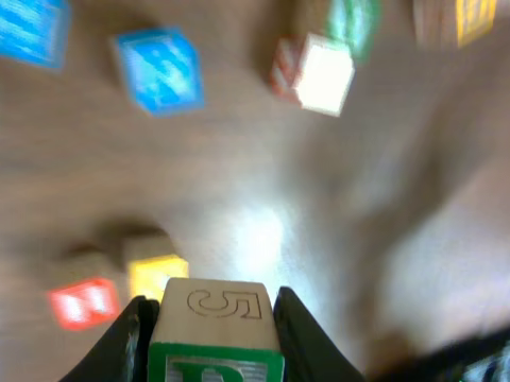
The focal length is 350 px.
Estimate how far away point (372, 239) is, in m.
0.32
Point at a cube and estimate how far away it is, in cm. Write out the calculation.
Position in the image: (215, 344)
Edges: (154, 330), (275, 330)
Size in pixels = 275 − 154 = 121 px
Real size ≈ 2.8 cm
Depth = focal length × real size ÷ size in pixels = 350 × 2.8 ÷ 121 = 8.1 cm
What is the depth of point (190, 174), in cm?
23.1
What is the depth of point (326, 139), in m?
0.26
